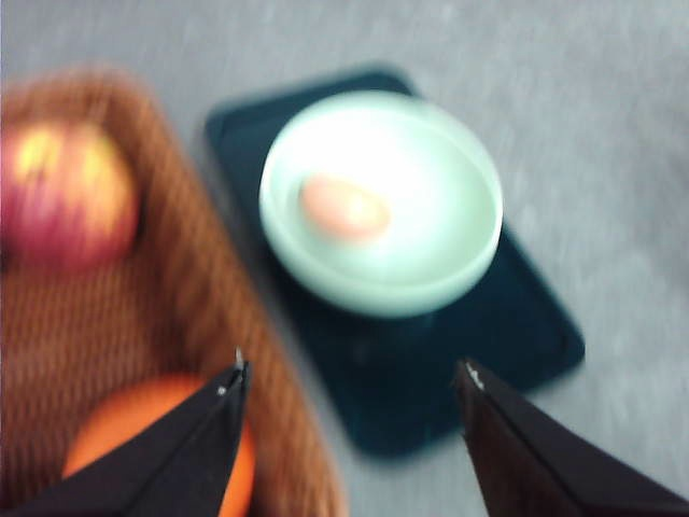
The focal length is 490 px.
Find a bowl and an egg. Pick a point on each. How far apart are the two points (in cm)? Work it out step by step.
Bowl: pixel (385, 142), depth ~ 32.6 cm
Egg: pixel (342, 209), depth ~ 32.3 cm
Difference across the image ~ 5.3 cm
Depth difference = 32.6 - 32.3 = 0.3 cm
Total distance = sqrt(difference across the image**2 + depth difference**2) = sqrt(5.3**2 + 0.3**2) = 5.3 cm
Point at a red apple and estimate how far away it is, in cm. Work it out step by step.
Position in the image: (70, 196)
Edges: (69, 123), (69, 269)
Size in pixels = 269 - 123 = 146 px
True size ~ 7.4 cm
Depth = focal length * true size / size in pixels = 490 * 7.4 / 146 = 24.8 cm
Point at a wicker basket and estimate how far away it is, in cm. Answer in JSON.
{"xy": [173, 307], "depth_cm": 27.9}
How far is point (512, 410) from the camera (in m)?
0.099
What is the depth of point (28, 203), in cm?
22.2
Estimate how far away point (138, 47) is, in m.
0.369
